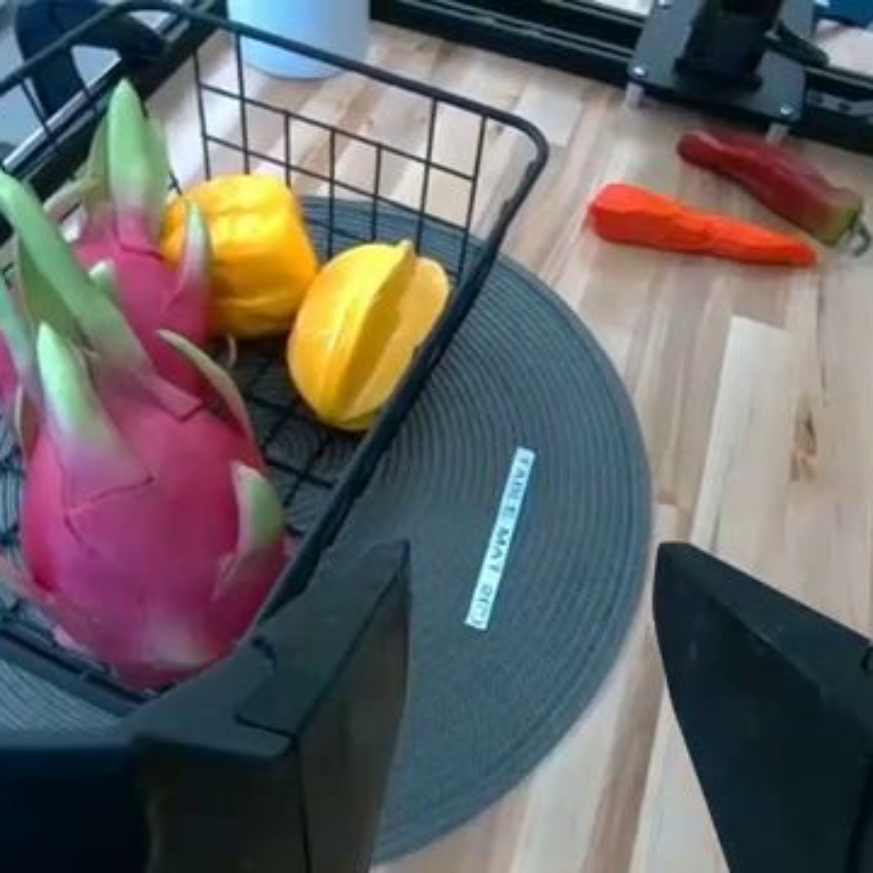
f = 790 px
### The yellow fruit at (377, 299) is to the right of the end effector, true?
No

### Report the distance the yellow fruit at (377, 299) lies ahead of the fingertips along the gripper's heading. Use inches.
10

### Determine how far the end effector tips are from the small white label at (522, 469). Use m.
0.28

